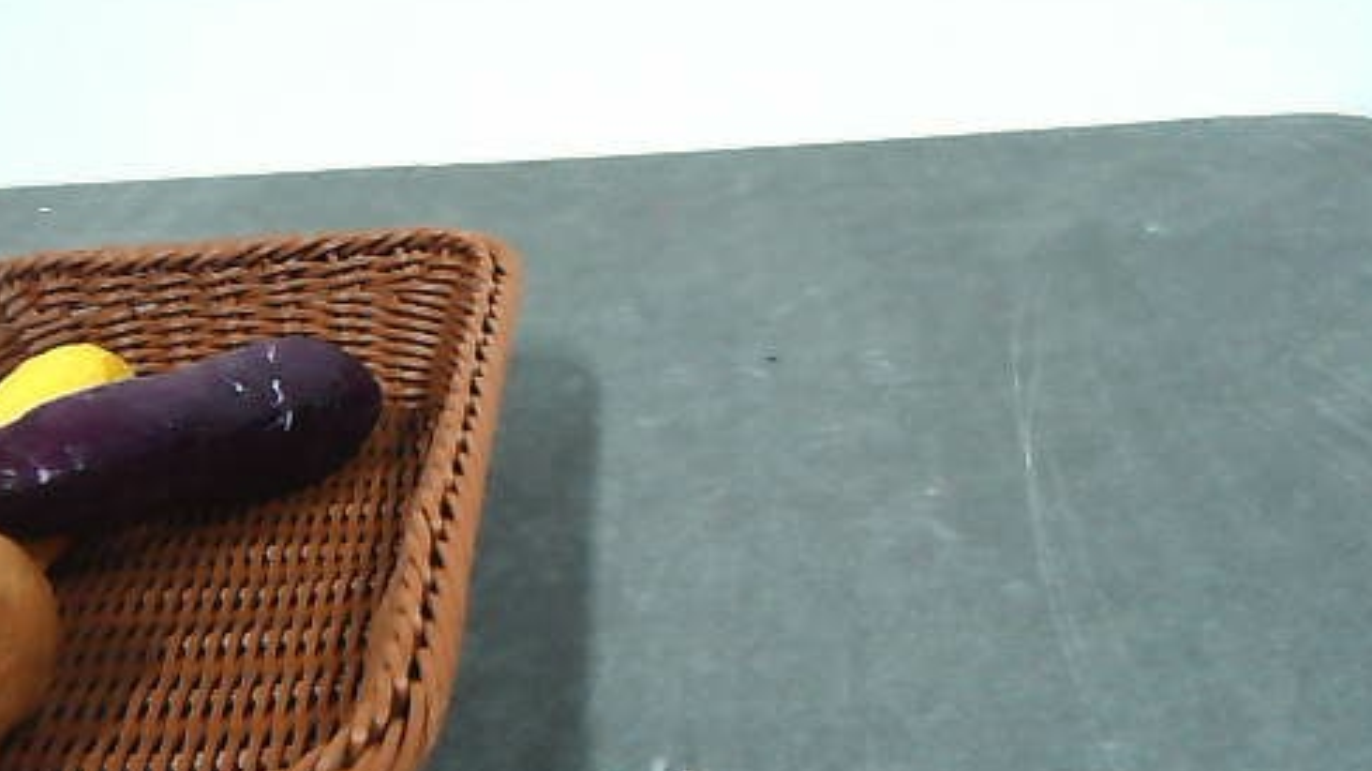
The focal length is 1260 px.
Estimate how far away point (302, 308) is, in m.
0.444
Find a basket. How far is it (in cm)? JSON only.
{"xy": [243, 704], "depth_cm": 31.9}
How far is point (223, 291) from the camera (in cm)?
44.1
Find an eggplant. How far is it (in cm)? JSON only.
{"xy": [251, 423], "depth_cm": 36.2}
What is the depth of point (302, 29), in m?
0.682
